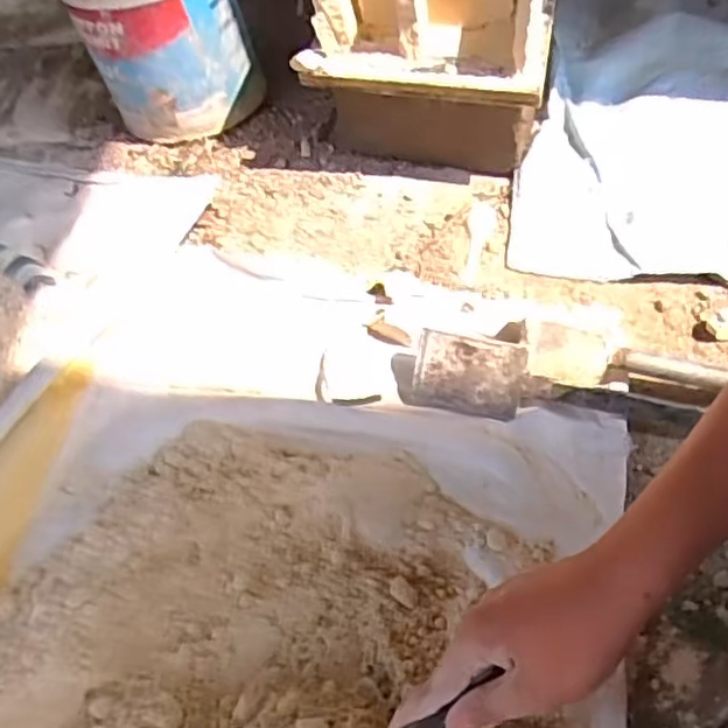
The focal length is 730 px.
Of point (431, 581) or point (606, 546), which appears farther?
point (431, 581)

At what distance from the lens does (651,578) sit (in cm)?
35.9

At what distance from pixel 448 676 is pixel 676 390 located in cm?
33.9

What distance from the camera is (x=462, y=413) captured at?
622mm

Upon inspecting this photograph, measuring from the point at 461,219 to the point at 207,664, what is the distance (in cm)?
46.8

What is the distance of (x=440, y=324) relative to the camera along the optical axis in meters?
0.652

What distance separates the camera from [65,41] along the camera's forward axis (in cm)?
107.0

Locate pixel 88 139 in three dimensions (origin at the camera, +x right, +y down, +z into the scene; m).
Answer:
(-0.315, -0.263, 0.921)

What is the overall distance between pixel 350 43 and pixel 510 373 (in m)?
0.377

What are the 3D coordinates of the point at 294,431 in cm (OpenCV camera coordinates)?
(-5.6, 5.8, 63.9)

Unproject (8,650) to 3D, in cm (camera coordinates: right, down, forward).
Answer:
(-23.6, 19.5, 53.5)

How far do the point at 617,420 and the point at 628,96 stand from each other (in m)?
0.450

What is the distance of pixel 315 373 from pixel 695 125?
519mm

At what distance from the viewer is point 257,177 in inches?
33.26

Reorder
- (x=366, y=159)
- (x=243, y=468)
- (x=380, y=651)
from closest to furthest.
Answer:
(x=380, y=651) < (x=243, y=468) < (x=366, y=159)

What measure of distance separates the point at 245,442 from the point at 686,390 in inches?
15.08

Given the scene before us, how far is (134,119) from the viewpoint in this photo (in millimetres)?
894

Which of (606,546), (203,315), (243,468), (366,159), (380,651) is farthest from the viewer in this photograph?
(366,159)

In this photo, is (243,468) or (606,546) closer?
(606,546)

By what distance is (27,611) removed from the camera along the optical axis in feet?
1.841

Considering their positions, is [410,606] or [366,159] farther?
[366,159]

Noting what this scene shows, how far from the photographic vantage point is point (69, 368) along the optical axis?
2.230ft

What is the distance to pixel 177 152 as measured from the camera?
87.9cm
